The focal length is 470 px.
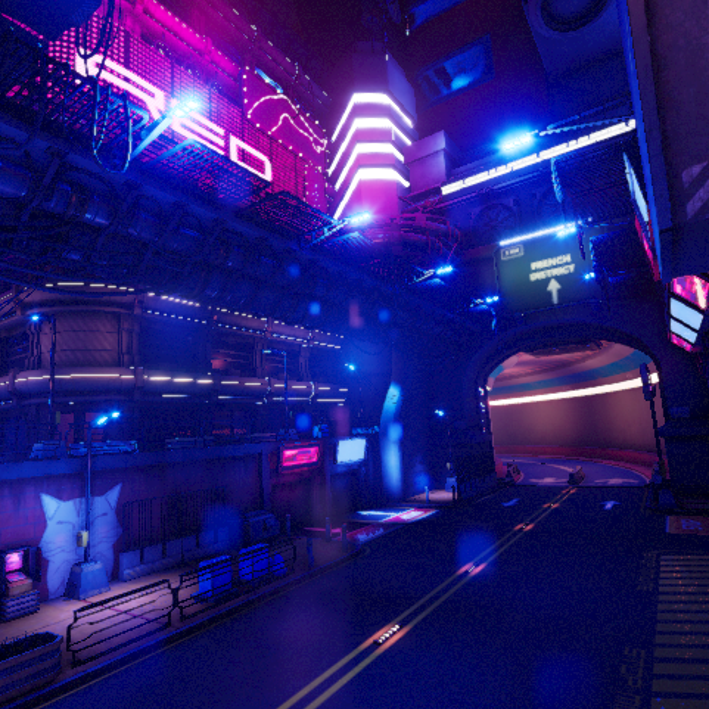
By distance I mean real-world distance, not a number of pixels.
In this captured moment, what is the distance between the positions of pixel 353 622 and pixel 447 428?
24687 mm

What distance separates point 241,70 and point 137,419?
25838 mm

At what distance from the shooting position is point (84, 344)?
2439 cm

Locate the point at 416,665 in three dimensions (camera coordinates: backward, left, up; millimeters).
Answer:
(-10355, -1362, -6886)

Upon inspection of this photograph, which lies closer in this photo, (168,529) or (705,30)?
(705,30)

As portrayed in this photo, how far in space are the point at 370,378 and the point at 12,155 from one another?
31.1 meters

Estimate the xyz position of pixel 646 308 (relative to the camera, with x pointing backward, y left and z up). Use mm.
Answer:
(-31084, -19039, 2969)

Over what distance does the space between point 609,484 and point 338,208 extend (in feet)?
107

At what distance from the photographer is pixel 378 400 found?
39786 mm

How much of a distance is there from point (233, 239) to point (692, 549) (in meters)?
20.7

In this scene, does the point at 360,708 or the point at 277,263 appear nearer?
the point at 360,708

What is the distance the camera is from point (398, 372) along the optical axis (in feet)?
118

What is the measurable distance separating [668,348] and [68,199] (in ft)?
108

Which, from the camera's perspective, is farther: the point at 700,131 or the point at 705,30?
the point at 700,131

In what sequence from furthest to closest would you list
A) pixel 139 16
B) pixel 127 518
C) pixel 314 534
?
pixel 139 16 → pixel 314 534 → pixel 127 518

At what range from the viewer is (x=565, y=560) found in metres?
17.3

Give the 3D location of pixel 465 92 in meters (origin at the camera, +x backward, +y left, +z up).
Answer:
(-49.76, -11.49, 27.35)

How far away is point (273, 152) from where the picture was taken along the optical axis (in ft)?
118

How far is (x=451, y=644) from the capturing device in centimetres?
1123

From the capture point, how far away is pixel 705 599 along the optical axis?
13104 mm

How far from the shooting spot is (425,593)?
14818mm

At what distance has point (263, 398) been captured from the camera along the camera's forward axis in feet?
108

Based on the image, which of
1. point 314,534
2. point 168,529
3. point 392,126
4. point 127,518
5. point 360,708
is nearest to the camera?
point 360,708
